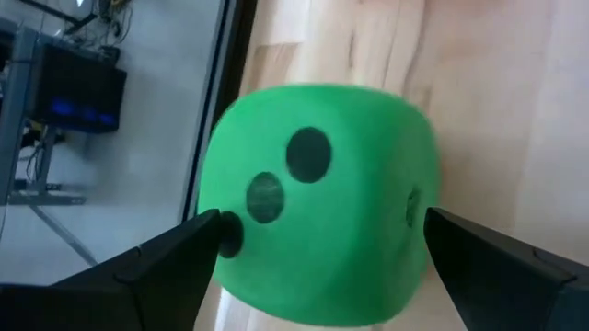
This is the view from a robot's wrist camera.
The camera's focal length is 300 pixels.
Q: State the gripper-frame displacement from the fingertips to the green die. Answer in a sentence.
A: Travel 0.4 cm left, 2.6 cm up and 1.7 cm back.
